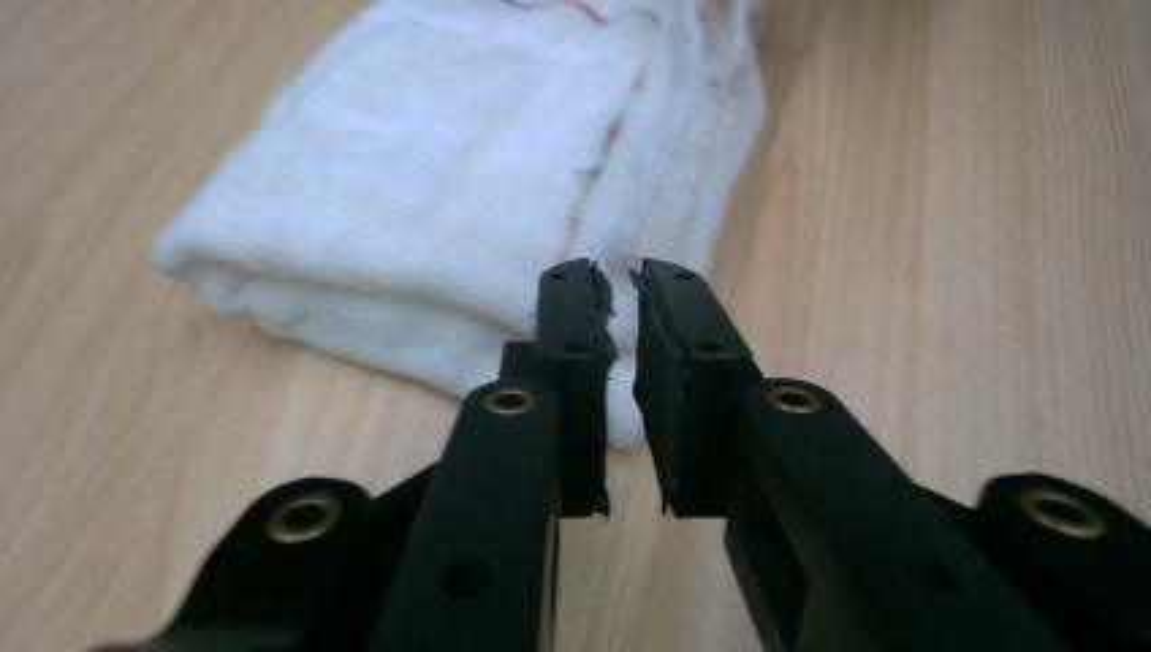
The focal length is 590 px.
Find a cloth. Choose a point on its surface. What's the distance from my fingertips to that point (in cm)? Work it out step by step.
Where the fingertips would meet: at (628, 336), depth ≈ 11.2 cm
Cloth: at (500, 137), depth ≈ 15.9 cm
Ahead = object depth − fingertip depth = 15.9 − 11.2 = 4.7 cm
Right of the fingertips ≈ -3.0 cm
Down from the fingertips ≈ -5.3 cm
Total distance = √(ahead² + right² + down²) = √(4.7² + (-3.0)² + (-5.3)²) = 7.7 cm
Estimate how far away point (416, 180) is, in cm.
15.2
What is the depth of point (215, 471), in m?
0.153
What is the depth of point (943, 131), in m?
0.179
